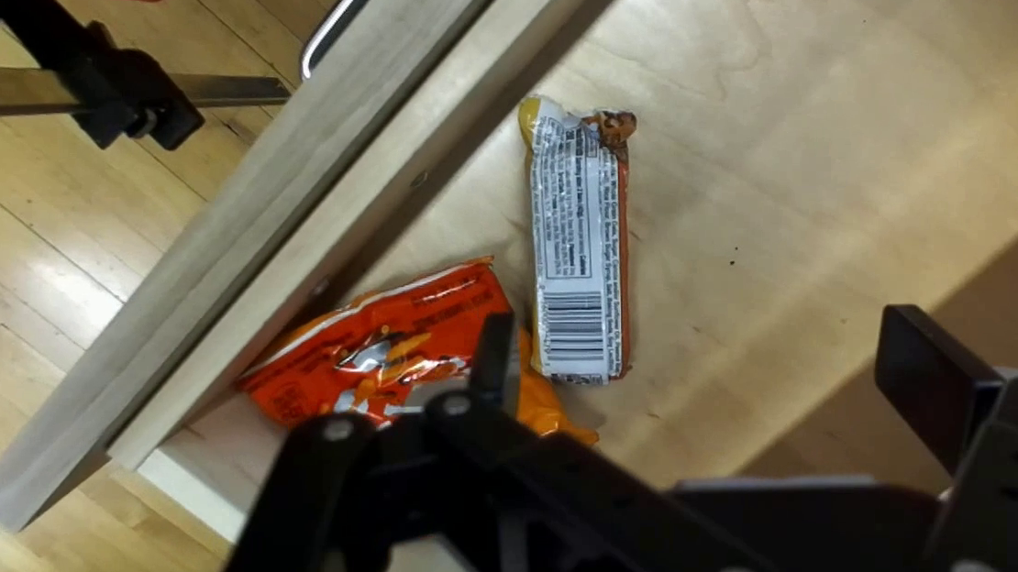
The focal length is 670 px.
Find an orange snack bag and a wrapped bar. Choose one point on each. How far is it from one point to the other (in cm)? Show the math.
Orange snack bag: pixel (383, 349), depth ≈ 28.1 cm
Wrapped bar: pixel (579, 239), depth ≈ 27.2 cm
Gap in the image plane ≈ 9.3 cm
Depth gap = 28.1 − 27.2 = 0.9 cm
Distance = √(gap in the image plane² + depth gap²) = √(9.3² + 0.9²) = 9.3 cm
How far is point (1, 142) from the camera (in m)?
1.078
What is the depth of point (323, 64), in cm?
18.2
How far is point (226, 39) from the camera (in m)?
0.987
